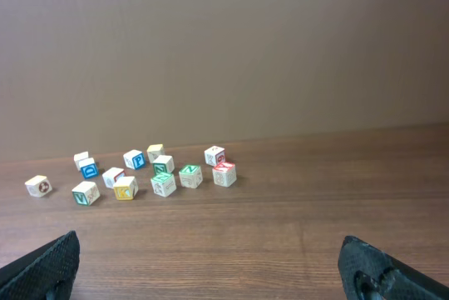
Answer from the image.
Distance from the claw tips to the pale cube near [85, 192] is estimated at 42.9 centimeters.
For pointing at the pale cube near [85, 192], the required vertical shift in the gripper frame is down.
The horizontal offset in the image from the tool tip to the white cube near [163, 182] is 8.0 centimeters to the left.
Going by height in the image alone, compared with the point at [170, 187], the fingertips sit lower.
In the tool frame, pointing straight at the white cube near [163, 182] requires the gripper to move down.
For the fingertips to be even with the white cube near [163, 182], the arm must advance 32.1 centimeters.
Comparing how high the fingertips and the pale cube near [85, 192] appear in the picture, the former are lower.
